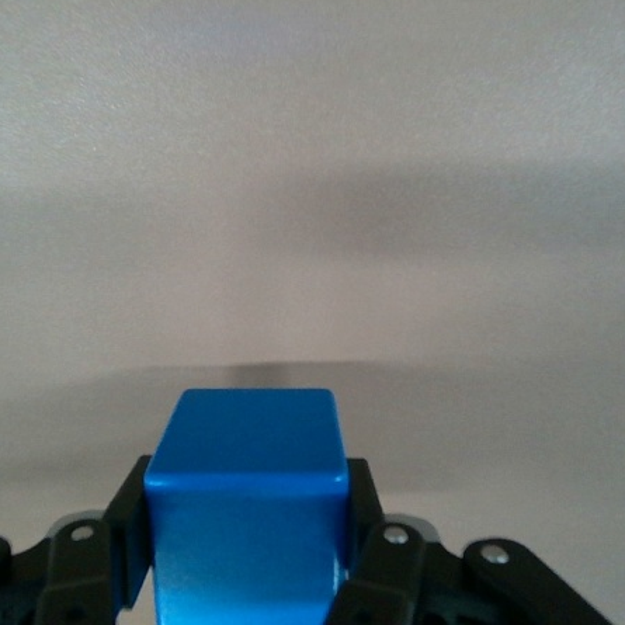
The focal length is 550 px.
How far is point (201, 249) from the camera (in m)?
0.197
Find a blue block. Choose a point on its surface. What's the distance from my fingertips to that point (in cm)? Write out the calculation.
Where the fingertips would meet: pixel (257, 488), depth ≈ 16.4 cm
Blue block: pixel (247, 476), depth ≈ 13.4 cm
Forward = object depth - fingertip depth = 13.4 - 16.4 = -3.0 cm
Right of the fingertips ≈ 0.0 cm
Down from the fingertips ≈ -1.4 cm
Distance = sqrt(forward^2 + right^2 + down^2) = sqrt((-3.0)^2 + 0.0^2 + (-1.4)^2) = 3.3 cm
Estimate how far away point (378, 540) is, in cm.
11.3
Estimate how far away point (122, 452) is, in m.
0.217
